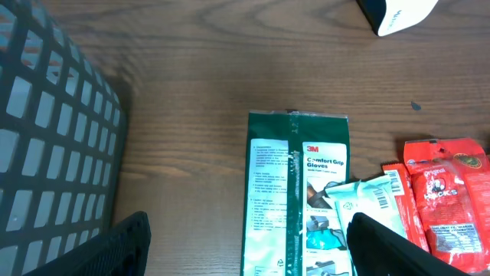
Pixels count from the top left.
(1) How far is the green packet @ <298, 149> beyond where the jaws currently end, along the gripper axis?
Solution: ~22.2 centimeters.
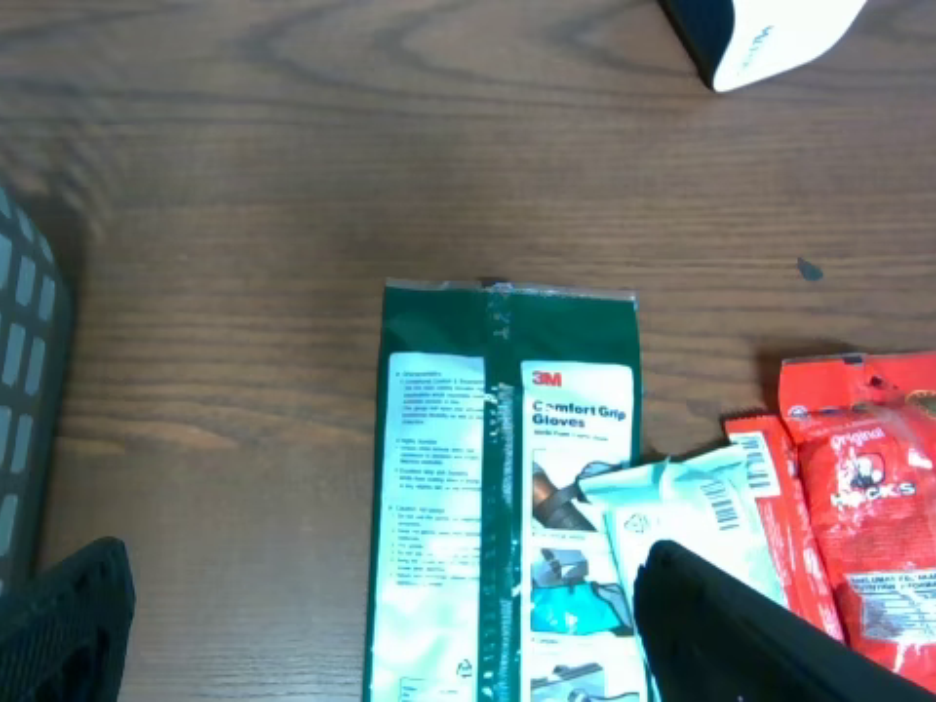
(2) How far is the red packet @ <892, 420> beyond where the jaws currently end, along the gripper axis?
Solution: ~18.8 centimeters.
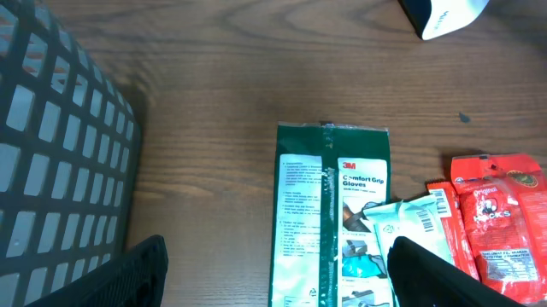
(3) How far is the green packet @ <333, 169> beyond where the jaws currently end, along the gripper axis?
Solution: ~21.9 centimeters.
